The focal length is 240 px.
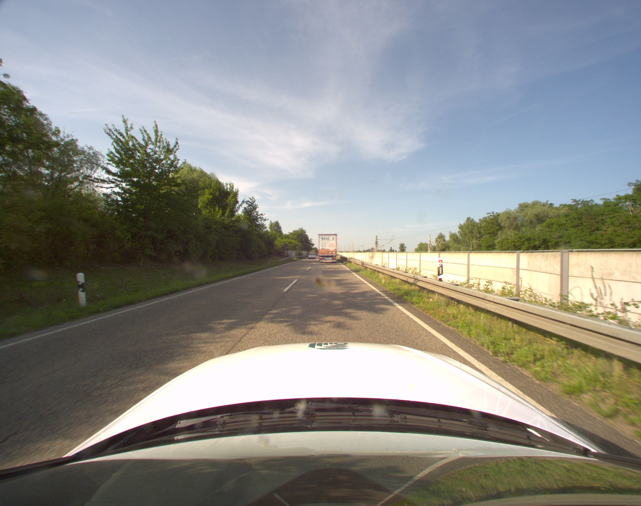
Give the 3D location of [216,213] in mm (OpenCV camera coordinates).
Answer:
(-11067, -3810, 24422)

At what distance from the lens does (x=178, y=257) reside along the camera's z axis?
18.5 metres

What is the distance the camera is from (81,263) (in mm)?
10213

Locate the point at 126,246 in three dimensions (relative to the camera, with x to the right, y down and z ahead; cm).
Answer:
(-1056, -28, 1280)

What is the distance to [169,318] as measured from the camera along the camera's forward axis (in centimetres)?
571

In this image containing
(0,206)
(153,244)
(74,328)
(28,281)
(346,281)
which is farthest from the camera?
(153,244)

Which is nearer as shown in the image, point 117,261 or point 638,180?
point 117,261

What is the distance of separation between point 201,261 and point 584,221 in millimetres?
60738

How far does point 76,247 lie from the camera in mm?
10151

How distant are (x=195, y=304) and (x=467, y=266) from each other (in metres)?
20.6

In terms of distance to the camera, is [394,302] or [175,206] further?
[175,206]

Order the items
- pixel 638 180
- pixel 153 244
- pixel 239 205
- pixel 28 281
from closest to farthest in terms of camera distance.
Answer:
pixel 28 281 < pixel 153 244 < pixel 239 205 < pixel 638 180

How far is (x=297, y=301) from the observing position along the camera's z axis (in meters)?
7.52

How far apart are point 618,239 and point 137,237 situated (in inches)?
2291

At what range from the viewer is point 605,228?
4008cm

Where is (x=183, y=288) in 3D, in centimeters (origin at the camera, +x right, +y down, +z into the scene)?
(-581, 150, 984)

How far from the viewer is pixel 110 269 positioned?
11495mm

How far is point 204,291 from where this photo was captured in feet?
32.0

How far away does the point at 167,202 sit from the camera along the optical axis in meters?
14.8

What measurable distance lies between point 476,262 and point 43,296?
2386cm

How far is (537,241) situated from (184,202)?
61977 millimetres

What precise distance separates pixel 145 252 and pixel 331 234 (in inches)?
842

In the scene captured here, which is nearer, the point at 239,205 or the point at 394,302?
the point at 394,302
